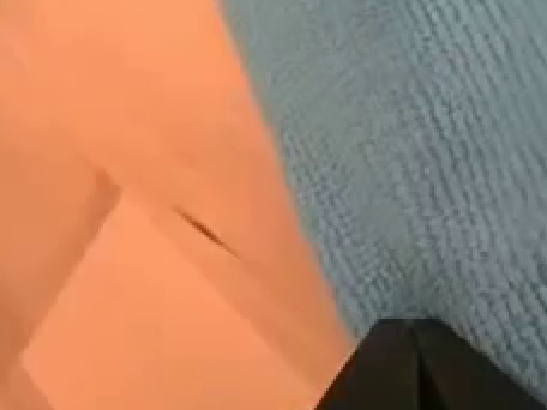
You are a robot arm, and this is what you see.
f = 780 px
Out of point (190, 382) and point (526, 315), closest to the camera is point (526, 315).
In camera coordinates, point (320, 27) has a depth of 112 millimeters.
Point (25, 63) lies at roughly 143 millimeters from the camera.
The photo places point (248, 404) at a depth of 112 millimeters.
